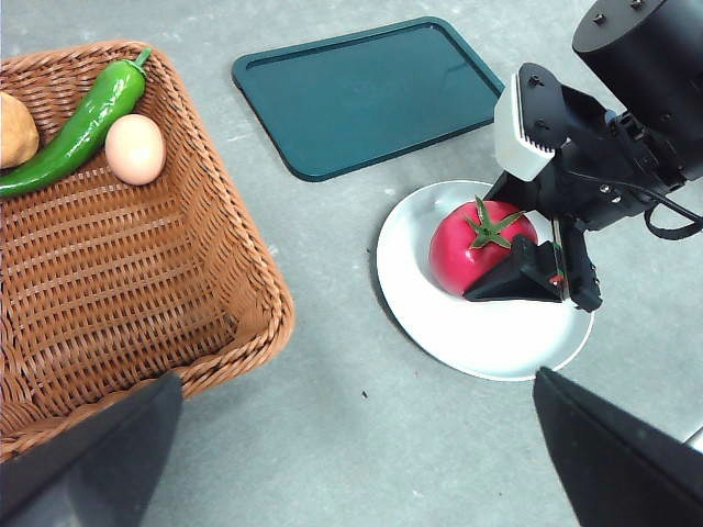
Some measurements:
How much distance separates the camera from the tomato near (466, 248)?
~14.5 inches
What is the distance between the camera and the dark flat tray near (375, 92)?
~20.4 inches
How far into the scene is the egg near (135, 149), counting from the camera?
~14.7 inches
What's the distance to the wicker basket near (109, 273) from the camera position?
~14.3 inches
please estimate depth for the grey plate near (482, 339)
~15.7 inches
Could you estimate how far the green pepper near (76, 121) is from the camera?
~15.0 inches
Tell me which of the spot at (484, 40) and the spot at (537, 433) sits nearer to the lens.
the spot at (537, 433)
